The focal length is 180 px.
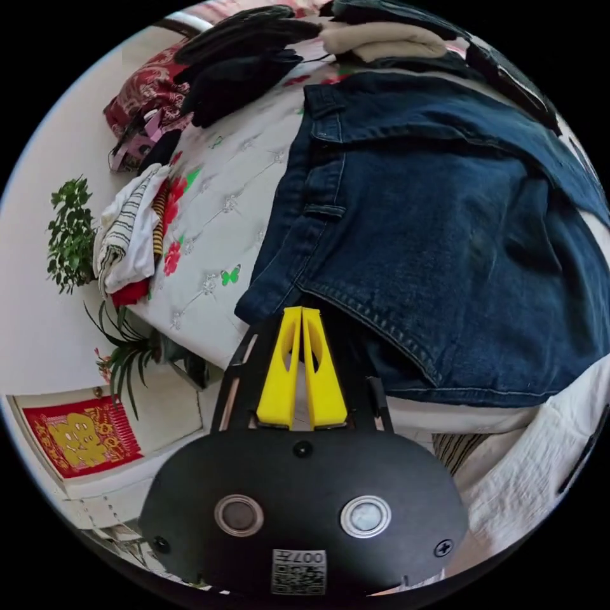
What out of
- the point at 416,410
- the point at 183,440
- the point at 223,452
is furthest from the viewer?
the point at 183,440

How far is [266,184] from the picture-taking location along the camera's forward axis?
0.221 meters

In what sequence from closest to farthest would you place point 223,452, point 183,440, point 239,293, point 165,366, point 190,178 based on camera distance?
point 223,452
point 239,293
point 190,178
point 165,366
point 183,440

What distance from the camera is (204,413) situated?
1.510 meters

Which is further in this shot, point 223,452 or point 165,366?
point 165,366

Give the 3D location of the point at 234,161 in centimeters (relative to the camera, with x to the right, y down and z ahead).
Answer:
(-14.1, -28.5, 25.5)

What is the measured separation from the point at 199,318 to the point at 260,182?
23.2 cm

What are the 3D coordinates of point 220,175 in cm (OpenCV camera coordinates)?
(-17.1, -26.2, 26.6)

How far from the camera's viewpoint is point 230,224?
0.243 m

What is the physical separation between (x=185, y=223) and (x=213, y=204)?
9.4cm

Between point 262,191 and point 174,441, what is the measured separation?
219.3 cm

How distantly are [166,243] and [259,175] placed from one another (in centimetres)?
28.5

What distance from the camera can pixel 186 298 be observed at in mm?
273

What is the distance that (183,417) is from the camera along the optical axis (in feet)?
4.381

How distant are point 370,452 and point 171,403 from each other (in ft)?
6.304

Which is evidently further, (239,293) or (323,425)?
(239,293)

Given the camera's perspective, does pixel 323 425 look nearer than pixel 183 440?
Yes

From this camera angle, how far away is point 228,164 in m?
0.261

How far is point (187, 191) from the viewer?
31.1cm

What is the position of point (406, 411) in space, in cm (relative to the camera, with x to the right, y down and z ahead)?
(10.1, 10.4, 14.8)

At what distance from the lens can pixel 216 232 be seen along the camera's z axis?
10.00 inches

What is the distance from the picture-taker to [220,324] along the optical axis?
235 mm

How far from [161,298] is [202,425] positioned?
202.4cm
